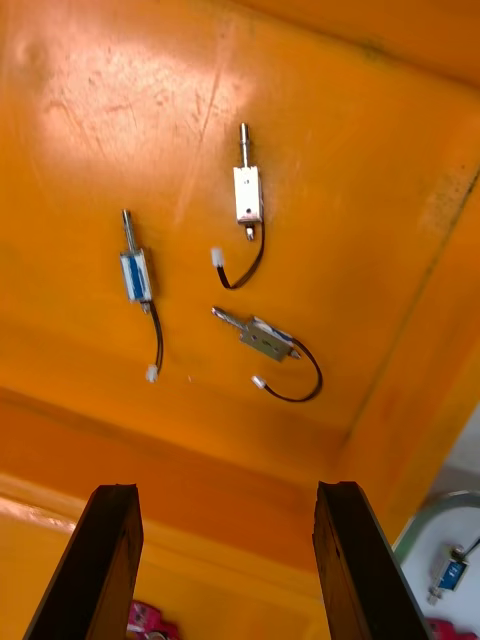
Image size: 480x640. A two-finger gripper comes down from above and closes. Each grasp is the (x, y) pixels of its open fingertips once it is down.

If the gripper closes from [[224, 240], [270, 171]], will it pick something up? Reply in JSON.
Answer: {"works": false, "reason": "blocked"}

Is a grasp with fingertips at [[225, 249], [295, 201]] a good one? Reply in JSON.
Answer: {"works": false, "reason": "blocked"}

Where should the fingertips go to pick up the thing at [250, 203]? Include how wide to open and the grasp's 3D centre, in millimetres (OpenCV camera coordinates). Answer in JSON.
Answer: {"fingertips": [[205, 191], [288, 215]], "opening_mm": 50, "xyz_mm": [10, -61, 226]}

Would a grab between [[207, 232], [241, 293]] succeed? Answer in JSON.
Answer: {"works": true}

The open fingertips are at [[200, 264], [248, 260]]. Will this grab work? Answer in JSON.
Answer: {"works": true}

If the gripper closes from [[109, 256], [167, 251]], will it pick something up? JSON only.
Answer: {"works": true}

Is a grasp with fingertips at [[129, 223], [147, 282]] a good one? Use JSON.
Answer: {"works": false, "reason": "too_narrow"}

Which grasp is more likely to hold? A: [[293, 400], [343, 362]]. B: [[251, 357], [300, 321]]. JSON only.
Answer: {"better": "B", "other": "blocked"}

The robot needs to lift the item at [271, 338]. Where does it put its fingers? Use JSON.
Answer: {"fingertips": [[252, 363], [304, 319]]}

